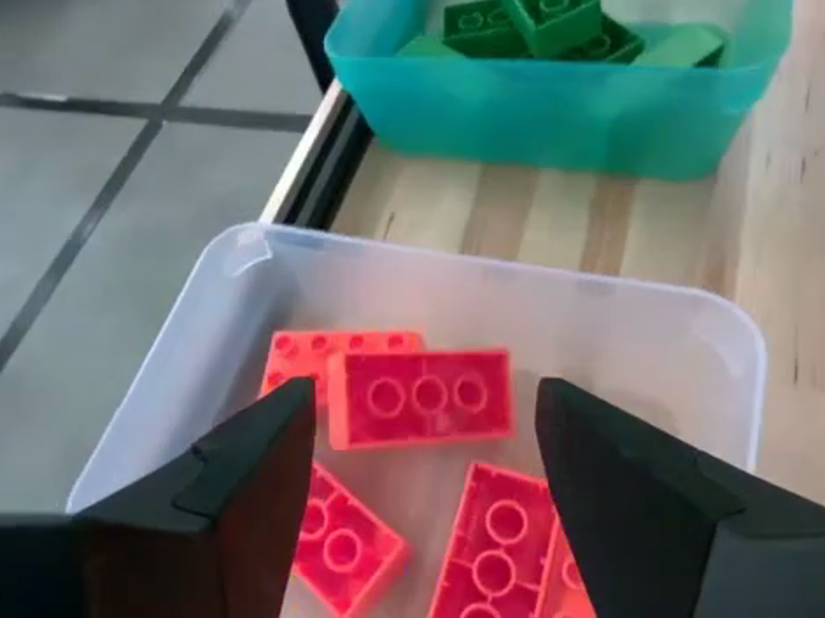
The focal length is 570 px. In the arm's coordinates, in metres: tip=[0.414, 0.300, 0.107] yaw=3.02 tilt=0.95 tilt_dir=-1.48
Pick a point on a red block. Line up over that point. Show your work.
Red block: pixel (494, 564)
Going straight down, the gripper lands at: (498, 515)
Error right in the picture ≈ -0.003 m
Error up in the picture ≈ -0.015 m
Picture right, in the arm's axes = (cos(yaw), sin(yaw)) = (cos(3.02), sin(3.02)) = (-0.993, 0.121)
Picture up, in the arm's axes = (-sin(yaw), cos(yaw)) = (-0.121, -0.993)
Move = error right × picture right + error up × picture up = -0.003 × (-0.993, 0.121) + (-0.015) × (-0.121, -0.993) = (0.005, 0.015) m
New position = tip + move = (0.414, 0.300) + (0.005, 0.015) = (0.419, 0.315) m
Distance to move = √(0.005² + 0.015²) = 0.016 m
Already lined up (within 0.02 m)? 0.016 < 0.02, so yes
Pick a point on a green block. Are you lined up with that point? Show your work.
Green block: pixel (479, 32)
Going straight down, the gripper lands at: (498, 515)
Error right in the picture ≈ 0.019 m (measured in the arm's xy plane; from this camera angle, the point appears left of the landing spot)
Error up in the picture ≈ 0.244 m
Picture right, in the arm's axes = (cos(yaw), sin(yaw)) = (cos(3.02), sin(3.02)) = (-0.993, 0.121)
Picture up, in the arm's axes = (-sin(yaw), cos(yaw)) = (-0.121, -0.993)
Move = error right × picture right + error up × picture up = 0.019 × (-0.993, 0.121) + 0.244 × (-0.121, -0.993) = (-0.048, -0.240) m
New position = tip + move = (0.414, 0.300) + (-0.048, -0.240) = (0.366, 0.060) m
Distance to move = √((-0.048)² + (-0.240)²) = 0.245 m
Lined up (within 0.02 m)? 0.245 ≥ 0.02, so no
